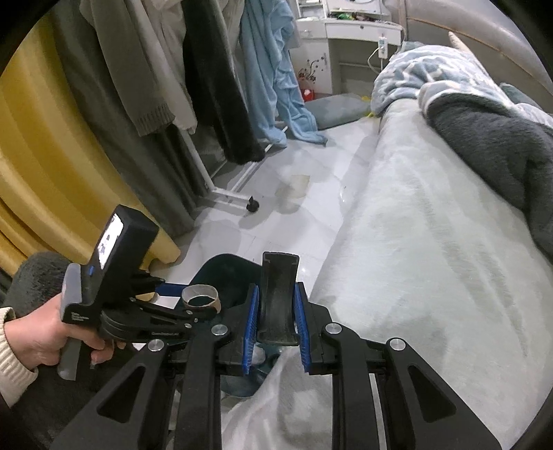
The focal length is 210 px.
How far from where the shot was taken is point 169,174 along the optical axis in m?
0.713

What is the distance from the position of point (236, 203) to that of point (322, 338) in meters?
0.844

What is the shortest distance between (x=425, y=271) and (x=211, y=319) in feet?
0.762

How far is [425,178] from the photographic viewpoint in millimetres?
219

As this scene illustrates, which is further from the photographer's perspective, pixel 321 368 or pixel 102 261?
pixel 102 261

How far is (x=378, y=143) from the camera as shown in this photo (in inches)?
14.14

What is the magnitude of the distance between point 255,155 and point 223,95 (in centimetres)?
18.3

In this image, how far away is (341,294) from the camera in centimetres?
18.2

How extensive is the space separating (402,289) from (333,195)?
0.697 m

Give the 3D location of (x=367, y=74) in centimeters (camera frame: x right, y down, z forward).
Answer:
(70.9, -122.2, 118.3)

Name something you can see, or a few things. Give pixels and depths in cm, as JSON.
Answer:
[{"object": "glossy white tiled floor", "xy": [304, 214], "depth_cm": 78.6}, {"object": "pale grey plush-covered bed", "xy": [432, 249], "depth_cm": 16.7}]

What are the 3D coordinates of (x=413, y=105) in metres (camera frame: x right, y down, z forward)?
(0.331, -0.305, 0.360)

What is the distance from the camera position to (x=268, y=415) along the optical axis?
0.417 ft

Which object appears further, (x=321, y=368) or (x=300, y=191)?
(x=300, y=191)

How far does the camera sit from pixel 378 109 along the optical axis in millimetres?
561

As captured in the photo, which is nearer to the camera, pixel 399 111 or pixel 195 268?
pixel 399 111

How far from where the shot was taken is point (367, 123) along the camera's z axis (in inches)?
43.51

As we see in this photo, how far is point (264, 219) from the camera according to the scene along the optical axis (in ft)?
2.637
